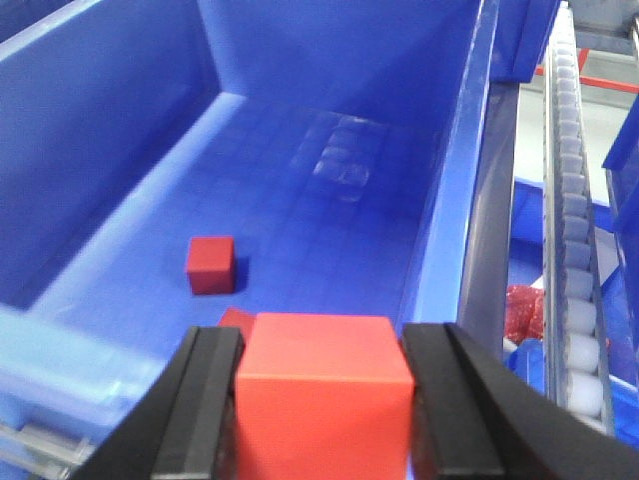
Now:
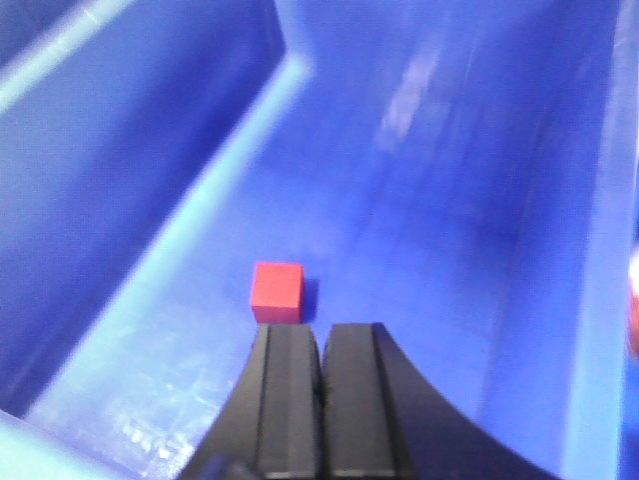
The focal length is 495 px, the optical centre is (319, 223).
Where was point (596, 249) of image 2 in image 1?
[450, 162]
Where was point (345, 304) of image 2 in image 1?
[274, 275]
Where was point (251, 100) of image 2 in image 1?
[187, 121]
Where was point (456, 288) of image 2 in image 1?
[371, 258]
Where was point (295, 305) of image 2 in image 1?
[226, 268]
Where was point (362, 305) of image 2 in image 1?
[289, 275]
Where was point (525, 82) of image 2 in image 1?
[421, 98]
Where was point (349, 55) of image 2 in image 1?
[275, 82]
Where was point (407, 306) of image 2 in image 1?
[329, 274]
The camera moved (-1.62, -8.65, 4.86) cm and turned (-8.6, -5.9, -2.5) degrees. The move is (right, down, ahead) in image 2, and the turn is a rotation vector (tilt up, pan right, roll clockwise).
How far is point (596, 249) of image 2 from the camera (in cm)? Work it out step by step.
Match in image 1: (450, 162)
Lens distortion: small
With the camera's turn undone = (450, 162) rotated by (8.6, 5.9, 2.5) degrees = (516, 88)
Shift in y = 88 - 249 = -161 px
Pixels from centre = 88 - 223 = -135 px
Depth = (focal length * move down - pixels from centre * move ahead) / shift = (495 * (-8.65) - (-135) * 4.86) / (-161) = (-4281.75 - (-656.1)) / (-161) = -3625.65 / (-161) = 22.5 cm
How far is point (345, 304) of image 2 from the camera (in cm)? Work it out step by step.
Match in image 1: (274, 275)
Lens distortion: small
With the camera's turn undone = (274, 275) rotated by (8.6, 5.9, 2.5) degrees = (325, 200)
Shift in y = 200 - 304 = -104 px
Pixels from centre = 200 - 223 = -23 px
Depth = (focal length * move down - pixels from centre * move ahead) / shift = (495 * (-8.65) - (-23) * 4.86) / (-104) = (-4281.75 - (-111.78)) / (-104) = -4169.97 / (-104) = 40.1 cm
